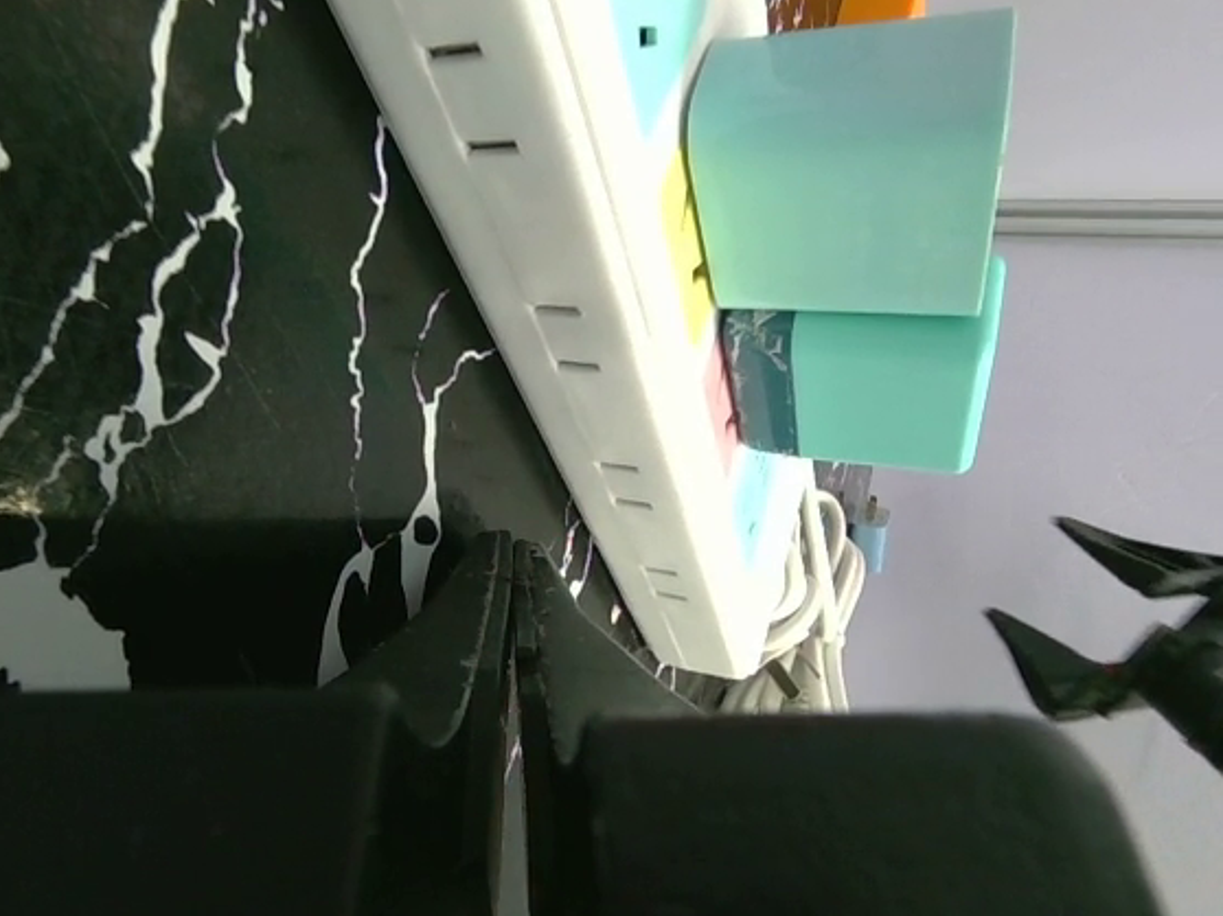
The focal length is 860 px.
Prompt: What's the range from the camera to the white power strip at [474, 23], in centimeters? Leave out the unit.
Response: 9

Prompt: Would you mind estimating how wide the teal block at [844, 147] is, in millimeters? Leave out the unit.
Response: 41

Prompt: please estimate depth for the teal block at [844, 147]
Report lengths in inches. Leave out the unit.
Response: 5

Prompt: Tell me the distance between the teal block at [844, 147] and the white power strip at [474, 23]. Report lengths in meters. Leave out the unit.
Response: 0.05

